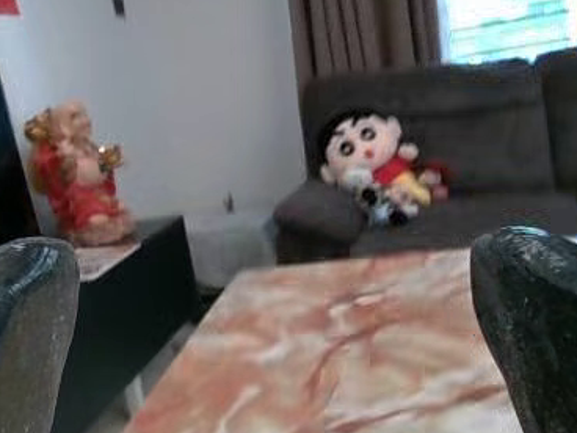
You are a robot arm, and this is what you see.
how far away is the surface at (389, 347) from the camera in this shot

52.5 centimeters

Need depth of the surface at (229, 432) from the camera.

43.7 centimeters

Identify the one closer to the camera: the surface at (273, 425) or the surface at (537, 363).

The surface at (537, 363)

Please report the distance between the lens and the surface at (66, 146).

165.0 centimeters

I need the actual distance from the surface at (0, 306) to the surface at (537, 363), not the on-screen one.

6.7 centimeters

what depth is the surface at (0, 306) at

6.8 centimeters

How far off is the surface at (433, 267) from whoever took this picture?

70.1 centimeters

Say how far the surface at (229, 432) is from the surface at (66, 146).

137.5 centimeters

